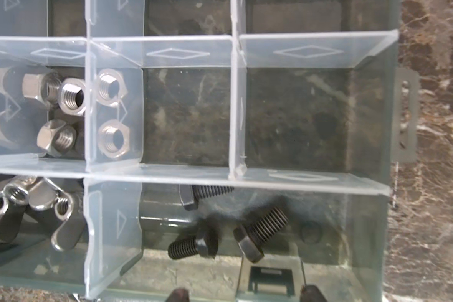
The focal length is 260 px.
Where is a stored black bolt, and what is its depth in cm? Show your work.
Pixel: (254, 235)
Edge pixels: (241, 250), (281, 210)
Apparent span = sqrt((281 - 241)^2 + (250 - 210)^2) = 57 px
True span ≈ 3.4 cm
Distance = focal length * true span / apparent span = 260 * 3.4 / 57 = 15.5 cm
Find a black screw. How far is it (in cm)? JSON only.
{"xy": [200, 245], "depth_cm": 16.5}
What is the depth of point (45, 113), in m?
0.187
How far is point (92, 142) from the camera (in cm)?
13.0
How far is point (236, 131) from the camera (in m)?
0.122
